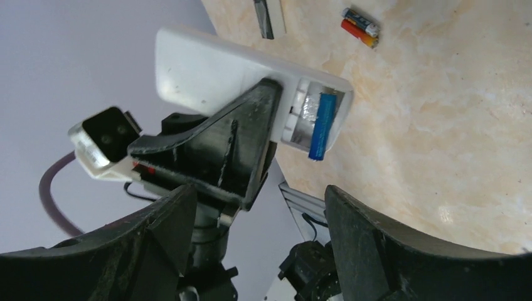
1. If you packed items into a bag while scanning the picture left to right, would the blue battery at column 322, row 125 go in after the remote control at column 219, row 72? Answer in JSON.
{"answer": "yes"}
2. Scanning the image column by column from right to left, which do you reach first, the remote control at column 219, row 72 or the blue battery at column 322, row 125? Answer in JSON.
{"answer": "the blue battery"}
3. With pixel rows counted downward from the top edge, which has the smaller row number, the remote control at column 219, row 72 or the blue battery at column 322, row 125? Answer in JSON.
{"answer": "the remote control"}
